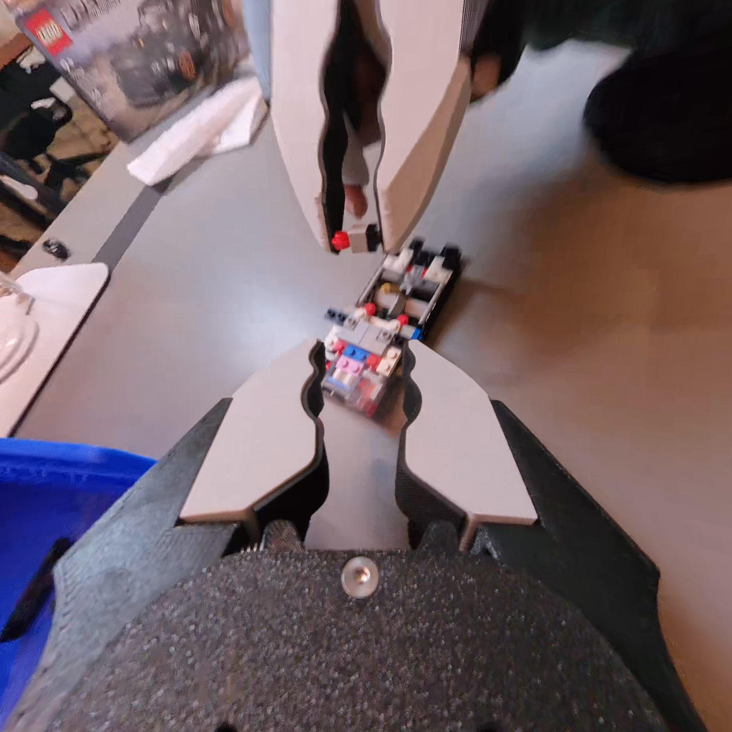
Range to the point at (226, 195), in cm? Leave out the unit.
33.1

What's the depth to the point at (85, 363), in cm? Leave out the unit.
27.4

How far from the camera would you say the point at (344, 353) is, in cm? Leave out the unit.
18.5

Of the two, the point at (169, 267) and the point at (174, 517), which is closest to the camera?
point at (174, 517)

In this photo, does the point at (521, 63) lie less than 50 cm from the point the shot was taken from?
Yes

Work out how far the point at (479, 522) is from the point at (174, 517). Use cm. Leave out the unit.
6.1

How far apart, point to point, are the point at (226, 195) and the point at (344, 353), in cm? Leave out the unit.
26.7

